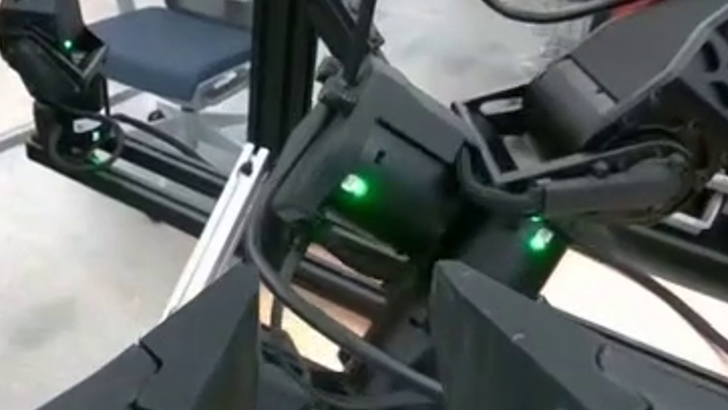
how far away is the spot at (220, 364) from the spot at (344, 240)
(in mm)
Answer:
They're about 217 mm apart.
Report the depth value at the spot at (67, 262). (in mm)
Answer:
About 1675 mm from the camera.
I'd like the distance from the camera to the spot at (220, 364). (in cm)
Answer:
Maybe 6.9 cm.
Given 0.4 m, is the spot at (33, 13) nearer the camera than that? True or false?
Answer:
False
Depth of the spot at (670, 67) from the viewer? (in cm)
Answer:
25.9 cm, roughly.
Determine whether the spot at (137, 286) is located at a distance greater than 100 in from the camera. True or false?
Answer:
False
